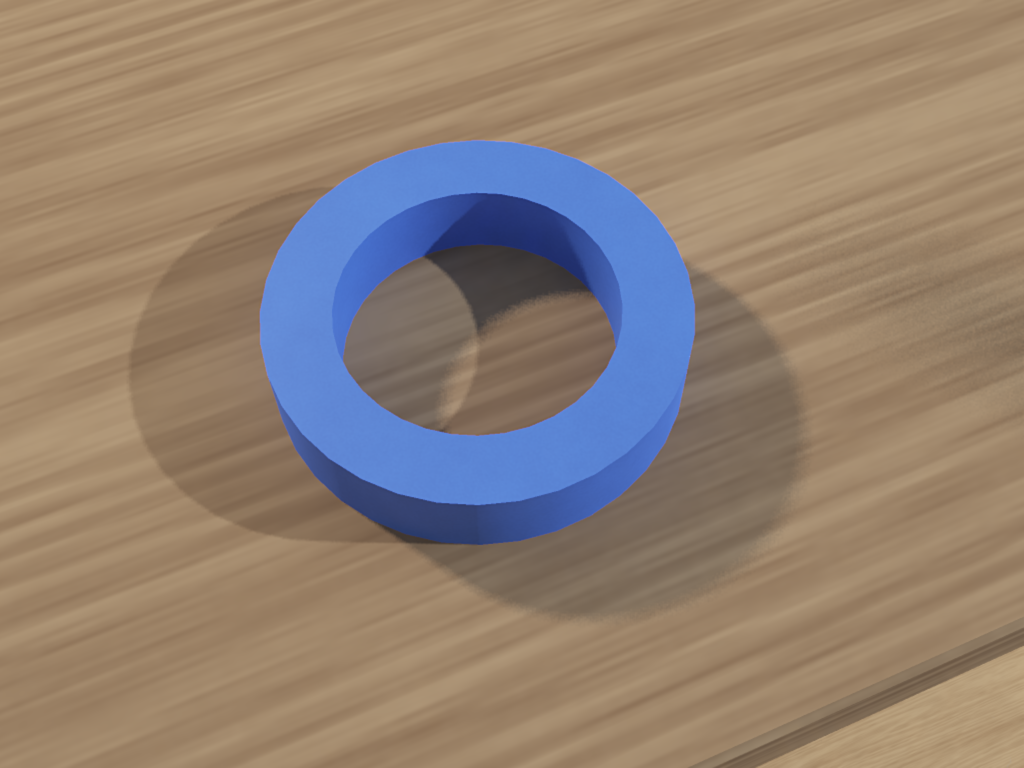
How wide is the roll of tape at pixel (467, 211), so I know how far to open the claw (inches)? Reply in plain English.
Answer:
The roll of tape at pixel (467, 211) is roughly 4.4 in across.
